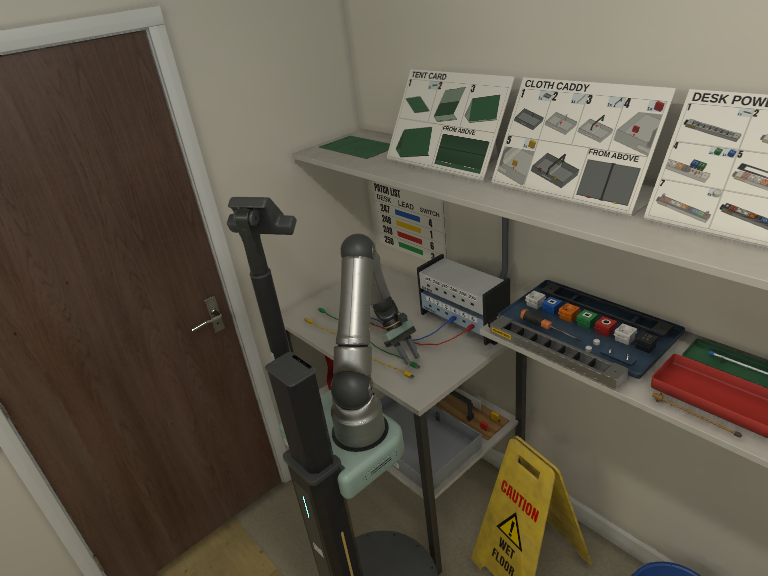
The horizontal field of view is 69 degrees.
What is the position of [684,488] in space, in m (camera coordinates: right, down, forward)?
(1.000, 0.667, 1.870)

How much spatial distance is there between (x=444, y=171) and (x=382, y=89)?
1.895ft

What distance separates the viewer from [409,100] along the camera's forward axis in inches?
73.82

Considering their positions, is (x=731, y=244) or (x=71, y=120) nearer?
(x=731, y=244)

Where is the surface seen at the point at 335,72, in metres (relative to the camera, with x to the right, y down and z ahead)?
(-0.187, -0.831, 2.169)

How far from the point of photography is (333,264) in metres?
2.471

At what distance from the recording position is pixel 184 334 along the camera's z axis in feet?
6.840

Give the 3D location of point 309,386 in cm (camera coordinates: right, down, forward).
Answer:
(-17.8, 23.5, 134.1)

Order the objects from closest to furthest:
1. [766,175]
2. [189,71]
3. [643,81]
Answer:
[766,175] → [643,81] → [189,71]

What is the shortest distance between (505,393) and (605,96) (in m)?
1.328

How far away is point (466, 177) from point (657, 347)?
28.64 inches

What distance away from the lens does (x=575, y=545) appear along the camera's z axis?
7.114ft

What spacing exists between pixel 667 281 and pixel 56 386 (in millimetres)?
1916

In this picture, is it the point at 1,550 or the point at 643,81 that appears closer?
the point at 643,81

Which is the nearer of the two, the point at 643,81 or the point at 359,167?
the point at 643,81

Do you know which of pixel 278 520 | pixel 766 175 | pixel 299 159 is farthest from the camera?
pixel 278 520

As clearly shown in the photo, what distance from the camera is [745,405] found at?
1347mm

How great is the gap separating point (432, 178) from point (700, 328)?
88.1cm

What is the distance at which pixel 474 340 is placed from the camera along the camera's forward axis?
2024mm

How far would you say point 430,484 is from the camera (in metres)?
1.945

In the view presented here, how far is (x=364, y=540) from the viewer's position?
210.3 cm

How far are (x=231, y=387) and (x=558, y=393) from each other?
1299mm

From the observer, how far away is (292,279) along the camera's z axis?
92.26 inches
